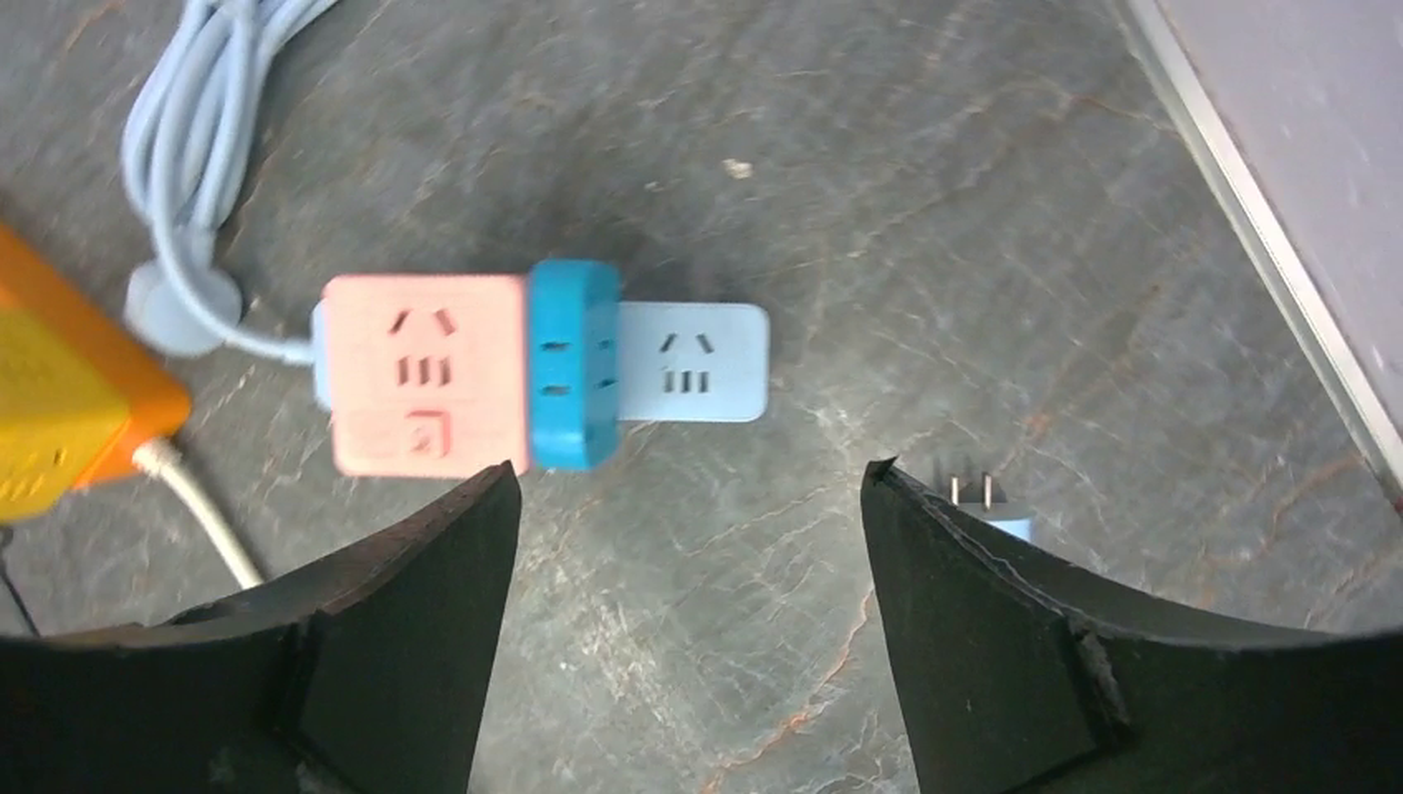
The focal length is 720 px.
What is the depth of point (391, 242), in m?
0.293
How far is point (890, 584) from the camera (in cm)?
12.7
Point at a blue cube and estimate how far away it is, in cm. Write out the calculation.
Location: (574, 363)
Opposite edges: (575, 260), (575, 470)
Apparent size = 470 - 260 = 210 px
Physical size ≈ 6.3 cm
Depth = focal length * physical size / apparent size = 720 * 6.3 / 210 = 21.6 cm
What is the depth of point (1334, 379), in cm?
27.9
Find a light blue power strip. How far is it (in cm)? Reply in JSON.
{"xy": [702, 356], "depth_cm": 26.4}
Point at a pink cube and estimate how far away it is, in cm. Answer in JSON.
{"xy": [421, 373], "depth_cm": 20.7}
